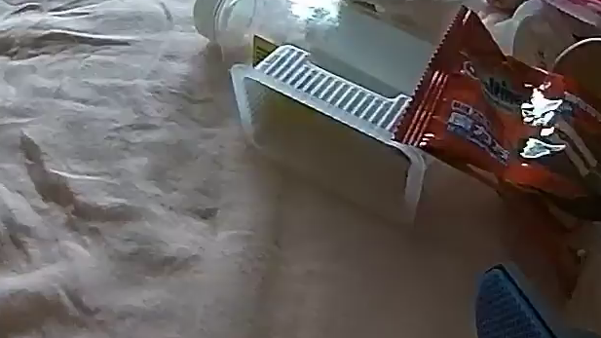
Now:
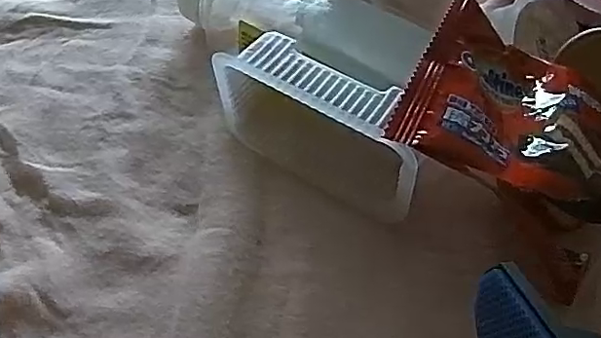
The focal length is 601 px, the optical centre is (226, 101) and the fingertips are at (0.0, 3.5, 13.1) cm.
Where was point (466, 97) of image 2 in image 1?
[468, 103]
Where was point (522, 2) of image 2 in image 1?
[521, 16]
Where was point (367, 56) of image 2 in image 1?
[375, 69]
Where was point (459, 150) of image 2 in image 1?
[463, 151]
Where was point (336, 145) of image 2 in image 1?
[348, 151]
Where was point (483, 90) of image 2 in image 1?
[485, 98]
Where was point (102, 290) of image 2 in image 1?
[128, 289]
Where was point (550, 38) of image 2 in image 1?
[548, 50]
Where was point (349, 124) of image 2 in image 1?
[360, 128]
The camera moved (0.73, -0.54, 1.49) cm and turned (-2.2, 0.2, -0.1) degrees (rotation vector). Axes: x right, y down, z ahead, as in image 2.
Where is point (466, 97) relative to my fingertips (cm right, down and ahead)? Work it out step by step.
Match in image 1: (468, 103)
Lens distortion: too large to triangulate
Depth ≈ 20.1 cm
Right of the camera ≈ 8.5 cm
Down from the camera ≈ -0.1 cm
From the fingertips = (right, down, depth) − fingertips = (8.5, -0.1, 20.1) − (0.0, 3.5, 13.1) = (8.5, -3.6, 7.0) cm
If I closed now, would that point be between the fingertips? no
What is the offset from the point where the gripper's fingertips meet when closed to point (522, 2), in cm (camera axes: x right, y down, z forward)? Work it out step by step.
Match in image 1: (521, 16)
Lens distortion: too large to triangulate
Depth ≈ 24.9 cm
Right of the camera ≈ 13.6 cm
Down from the camera ≈ -4.5 cm
From the fingertips = (right, down, depth) − fingertips = (13.6, -4.5, 24.9) − (0.0, 3.5, 13.1) = (13.6, -8.0, 11.8) cm
If I closed now, would that point be between the fingertips? no
